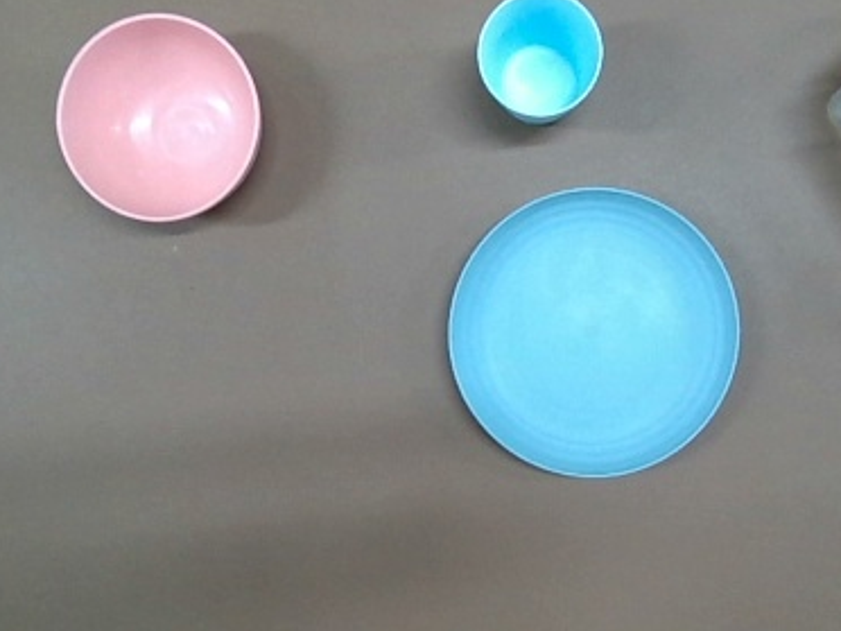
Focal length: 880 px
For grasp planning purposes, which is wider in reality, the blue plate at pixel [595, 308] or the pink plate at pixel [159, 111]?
The blue plate.
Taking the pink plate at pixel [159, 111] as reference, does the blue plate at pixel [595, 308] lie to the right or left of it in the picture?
Right.
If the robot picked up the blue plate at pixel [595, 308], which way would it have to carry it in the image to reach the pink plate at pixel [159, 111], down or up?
Up.
